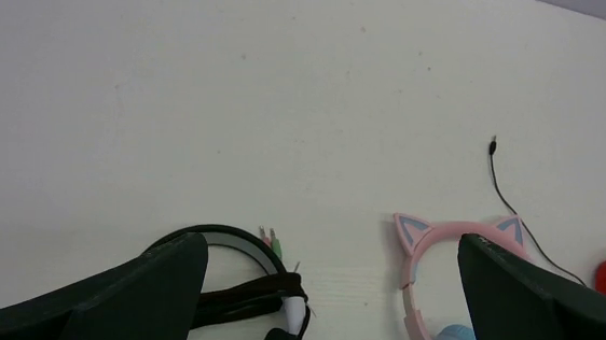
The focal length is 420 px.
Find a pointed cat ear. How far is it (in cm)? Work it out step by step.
Pixel: (413, 229)
Opposite edges: (394, 221), (419, 239)
Apparent size = sqrt((419 - 394)^2 + (239 - 221)^2) = 31 px
Actual size: about 3.5 cm
Depth = focal length * actual size / apparent size = 420 * 3.5 / 31 = 47.4 cm
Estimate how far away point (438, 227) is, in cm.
47.4
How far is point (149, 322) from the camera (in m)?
0.108
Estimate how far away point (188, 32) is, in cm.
46.4
